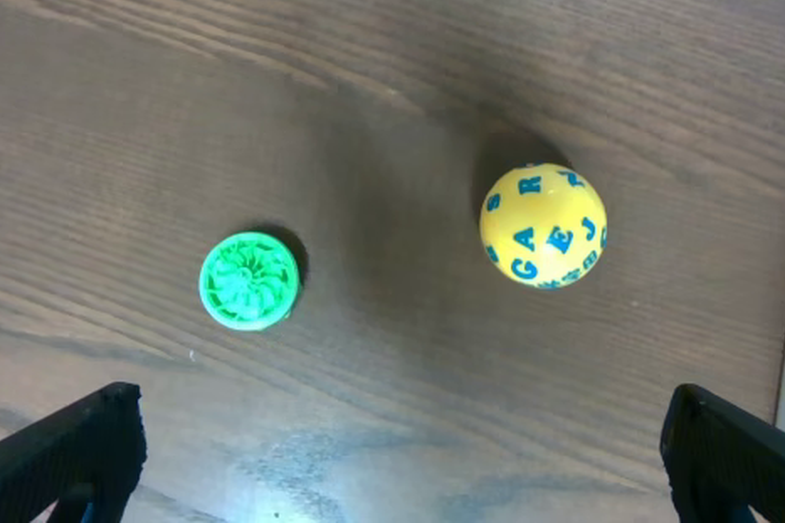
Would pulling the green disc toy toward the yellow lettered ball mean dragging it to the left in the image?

No

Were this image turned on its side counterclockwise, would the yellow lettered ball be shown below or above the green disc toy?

Above

